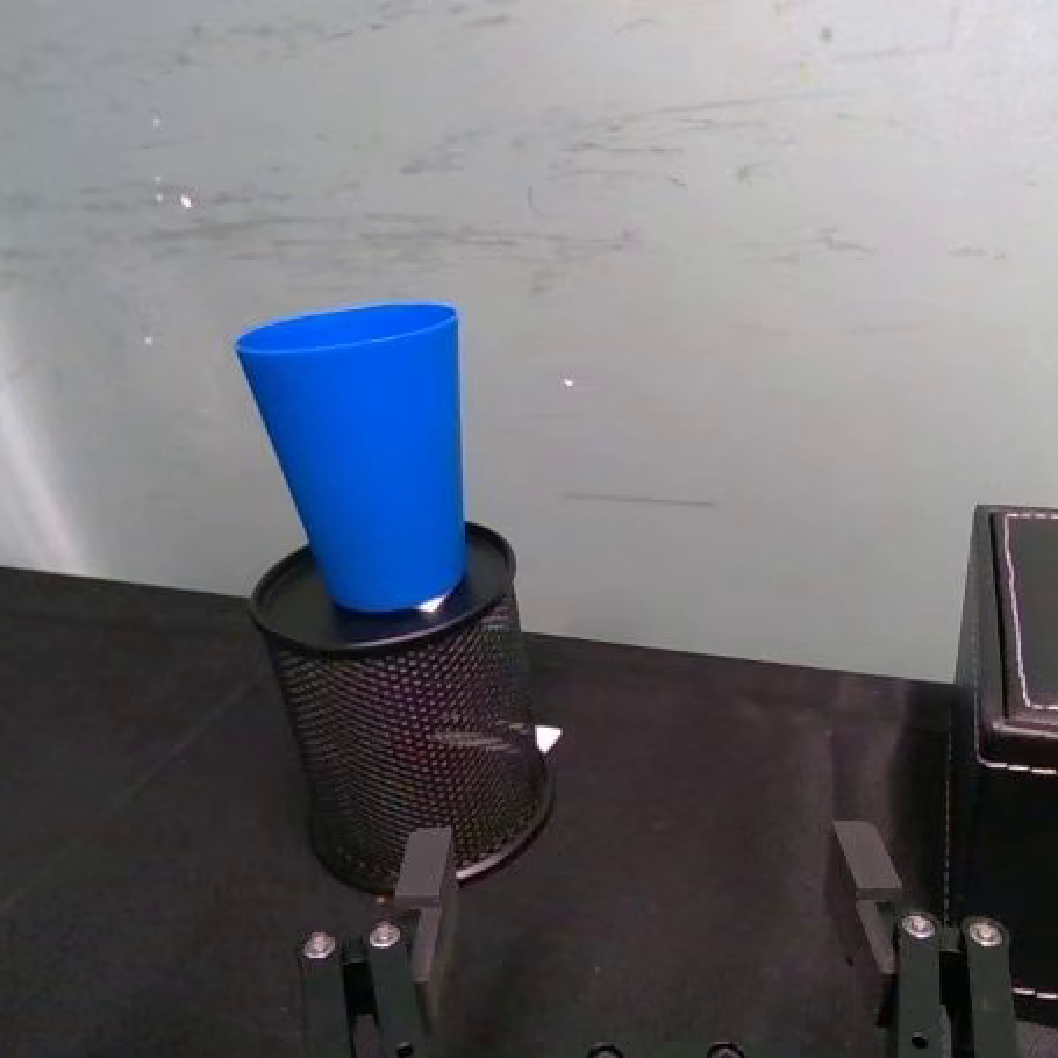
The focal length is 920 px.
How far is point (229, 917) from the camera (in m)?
0.299
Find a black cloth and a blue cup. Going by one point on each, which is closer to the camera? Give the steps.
Black cloth: at (82, 889), depth ≈ 31.6 cm
Blue cup: at (352, 384), depth ≈ 23.7 cm
Depths: 23.7 < 31.6
Answer: blue cup
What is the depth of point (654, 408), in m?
0.660
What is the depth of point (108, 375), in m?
0.862
